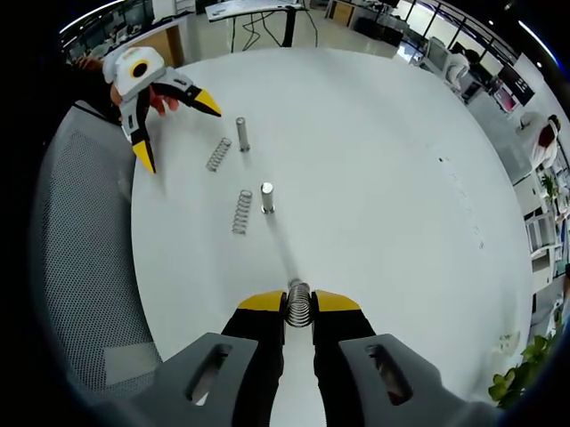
From where the camera stands, is the spot at pixel (x=422, y=77) or the spot at pixel (x=346, y=277) closer?
[A] the spot at pixel (x=422, y=77) [B] the spot at pixel (x=346, y=277)
B

Looking at this photo, what's the depth of the spot at pixel (x=155, y=222)?
[A] 124 mm [B] 209 mm
B

Where along the depth axis is the spot at pixel (x=333, y=286), counting from the camera?
[A] 204 mm [B] 109 mm
A

